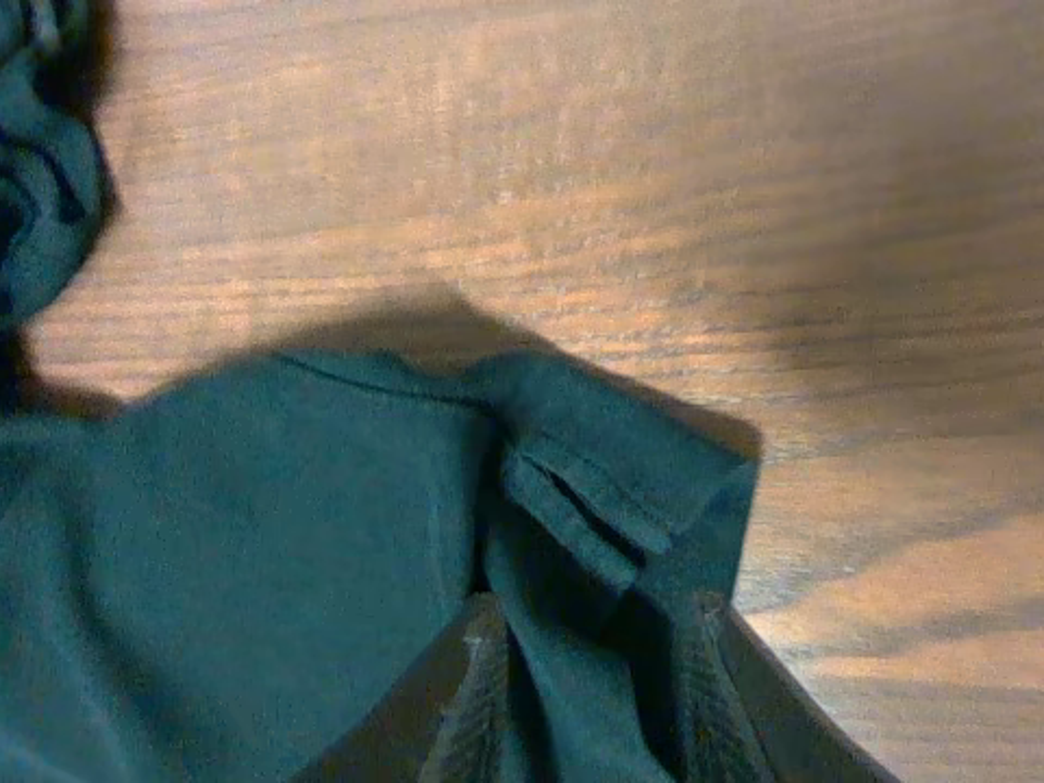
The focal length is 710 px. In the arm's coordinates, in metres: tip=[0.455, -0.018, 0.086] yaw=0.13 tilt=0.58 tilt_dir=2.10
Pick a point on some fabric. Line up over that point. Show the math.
Fabric: pixel (196, 562)
Going straight down, the gripper lands at: (684, 556)
Error right in the picture ≈ -0.148 m
Error up in the picture ≈ -0.007 m
Picture right, in the arm's axes = (cos(yaw), sin(yaw)) = (cos(0.13), sin(0.13)) = (0.992, 0.130)
Picture up, in the arm's axes = (-sin(yaw), cos(yaw)) = (-0.130, 0.992)
Move = error right × picture right + error up × picture up = -0.148 × (0.992, 0.130) + (-0.007) × (-0.130, 0.992) = (-0.146, -0.026) m
Goal = tip + move = (0.455, -0.018) + (-0.146, -0.026) = (0.309, -0.044) m
Length of the move = √((-0.146)² + (-0.026)²) = 0.148 m
Already lined up (within 0.02 m)? 0.148 ≥ 0.02, so no
